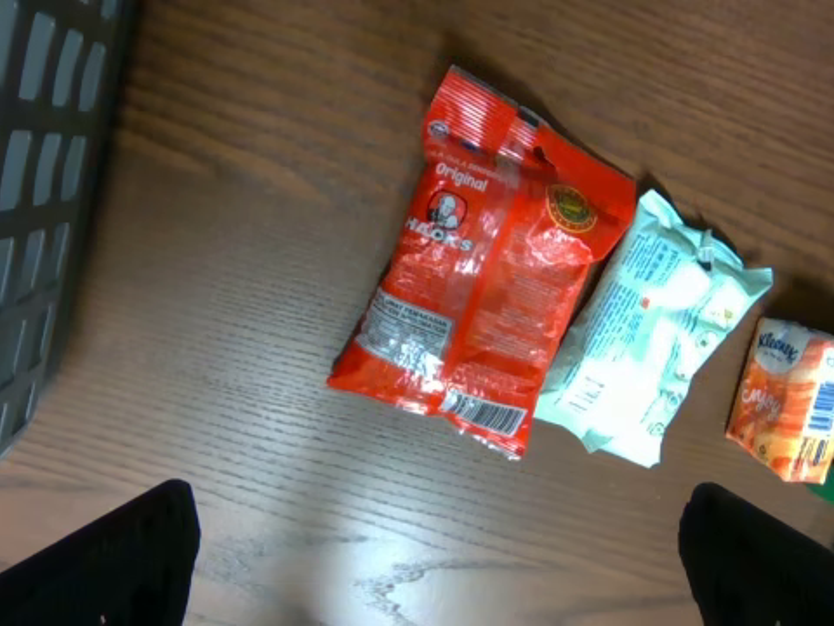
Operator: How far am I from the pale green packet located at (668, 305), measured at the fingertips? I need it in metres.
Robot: approx. 0.227 m
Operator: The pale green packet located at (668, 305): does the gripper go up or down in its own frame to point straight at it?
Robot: down
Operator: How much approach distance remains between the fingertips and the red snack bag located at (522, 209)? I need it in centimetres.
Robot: approx. 18.4 cm
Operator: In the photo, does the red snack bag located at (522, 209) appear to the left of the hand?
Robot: no
